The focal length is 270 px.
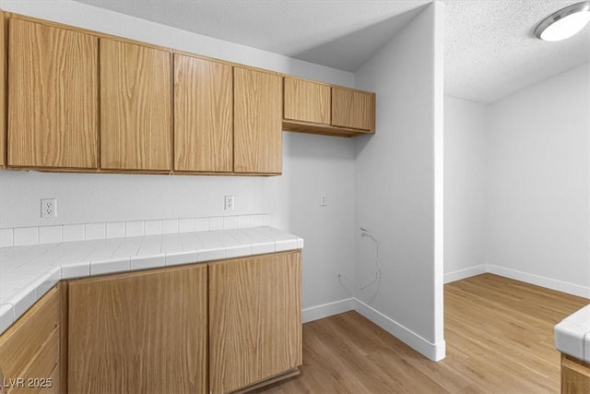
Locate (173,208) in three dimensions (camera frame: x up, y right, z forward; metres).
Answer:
(-0.08, -0.89, 1.99)

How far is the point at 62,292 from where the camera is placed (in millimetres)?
1217

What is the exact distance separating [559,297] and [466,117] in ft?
7.80

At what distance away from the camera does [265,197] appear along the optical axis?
7.70 feet

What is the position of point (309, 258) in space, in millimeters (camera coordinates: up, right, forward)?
(-591, 137, 2586)

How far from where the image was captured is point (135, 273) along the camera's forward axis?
135cm

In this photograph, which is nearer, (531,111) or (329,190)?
(329,190)

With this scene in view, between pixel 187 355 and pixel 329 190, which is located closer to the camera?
pixel 187 355

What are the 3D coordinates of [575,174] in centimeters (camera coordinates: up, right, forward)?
(25, 316, 304)

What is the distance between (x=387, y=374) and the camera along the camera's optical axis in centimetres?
183

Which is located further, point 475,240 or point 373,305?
point 475,240

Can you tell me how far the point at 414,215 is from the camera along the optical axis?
2.11m

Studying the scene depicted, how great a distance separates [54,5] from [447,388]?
3389 millimetres

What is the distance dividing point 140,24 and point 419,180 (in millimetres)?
2295

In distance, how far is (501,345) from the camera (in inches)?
83.8

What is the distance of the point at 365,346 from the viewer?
84.5 inches

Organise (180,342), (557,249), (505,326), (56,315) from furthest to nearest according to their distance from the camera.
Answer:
(557,249) > (505,326) > (180,342) > (56,315)

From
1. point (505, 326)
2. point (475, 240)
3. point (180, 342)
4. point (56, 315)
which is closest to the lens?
point (56, 315)

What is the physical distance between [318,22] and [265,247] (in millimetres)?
1681

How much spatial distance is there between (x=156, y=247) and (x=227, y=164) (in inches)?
26.7

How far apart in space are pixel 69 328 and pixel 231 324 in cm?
75

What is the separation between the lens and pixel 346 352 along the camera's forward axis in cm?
207

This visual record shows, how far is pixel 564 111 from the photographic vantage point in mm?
3115
